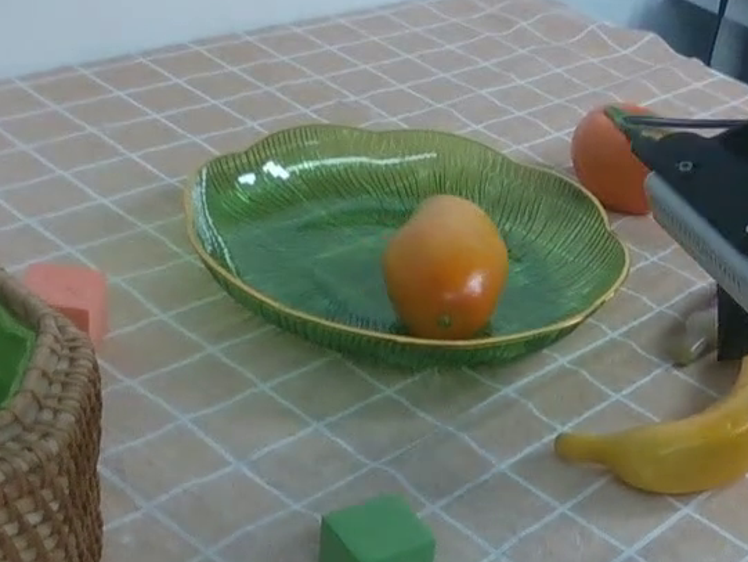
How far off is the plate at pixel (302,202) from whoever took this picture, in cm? 78.0 centimetres
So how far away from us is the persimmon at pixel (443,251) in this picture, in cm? 65.9 centimetres
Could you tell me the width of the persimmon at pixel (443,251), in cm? 6.8 centimetres
